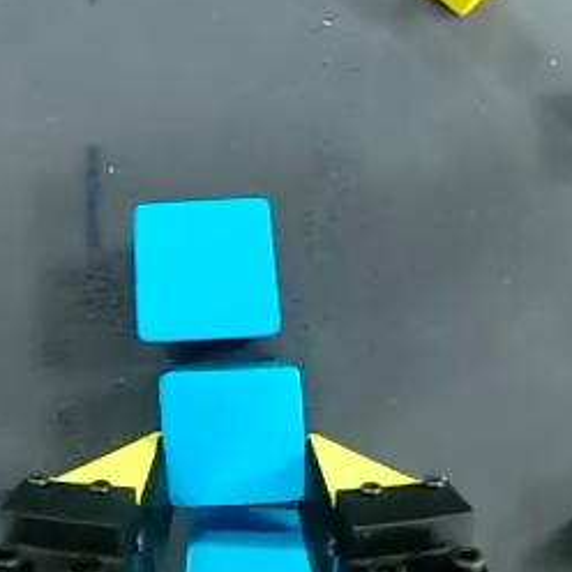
Query: Can you tell how far the blue cube located at (x=204, y=252) is from the camera?
Result: 10.3cm
Query: I'm curious how wide the blue cube located at (x=204, y=252) is.
Result: 3.0cm
